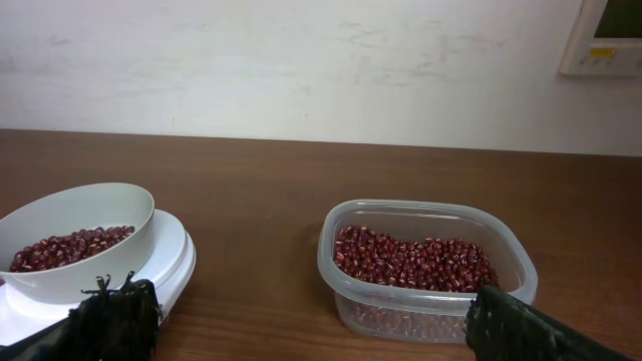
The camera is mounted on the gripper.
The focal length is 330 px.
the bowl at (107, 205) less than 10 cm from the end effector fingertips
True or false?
false
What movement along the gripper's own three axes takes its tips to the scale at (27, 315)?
22.2 cm to the left, 12.5 cm down, 10.8 cm forward
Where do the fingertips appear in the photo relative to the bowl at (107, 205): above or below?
below
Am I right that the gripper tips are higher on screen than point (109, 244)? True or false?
false
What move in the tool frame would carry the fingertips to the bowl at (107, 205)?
20.8 cm to the left, 8.3 cm down, 20.5 cm forward
